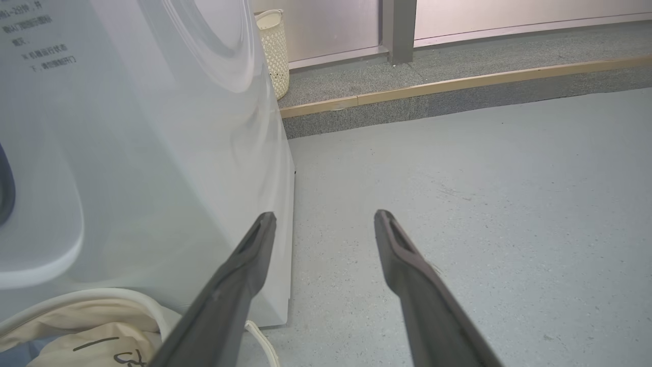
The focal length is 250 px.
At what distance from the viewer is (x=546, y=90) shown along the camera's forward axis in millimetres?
822

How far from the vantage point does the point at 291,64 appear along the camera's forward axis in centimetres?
100.3

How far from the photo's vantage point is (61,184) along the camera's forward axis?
0.675ft

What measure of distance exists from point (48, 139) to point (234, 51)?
23.3cm

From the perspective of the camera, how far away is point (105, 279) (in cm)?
27.6

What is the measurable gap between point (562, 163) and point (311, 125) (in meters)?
0.706

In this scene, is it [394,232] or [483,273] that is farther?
[483,273]

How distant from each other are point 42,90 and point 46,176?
0.335 feet

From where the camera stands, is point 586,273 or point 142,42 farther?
point 586,273

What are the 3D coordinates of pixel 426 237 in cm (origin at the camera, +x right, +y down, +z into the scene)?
(21.2, 11.4, 51.8)

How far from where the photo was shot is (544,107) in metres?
0.807

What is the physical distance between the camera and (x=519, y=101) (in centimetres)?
84.5

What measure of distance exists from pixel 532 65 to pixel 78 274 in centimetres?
120.7

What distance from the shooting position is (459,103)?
0.843 meters

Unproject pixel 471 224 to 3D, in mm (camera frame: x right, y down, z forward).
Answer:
(313, 87, 525)

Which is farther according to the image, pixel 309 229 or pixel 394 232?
pixel 309 229

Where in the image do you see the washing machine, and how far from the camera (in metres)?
(153, 153), 0.174 metres

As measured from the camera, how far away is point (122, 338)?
0.240 meters
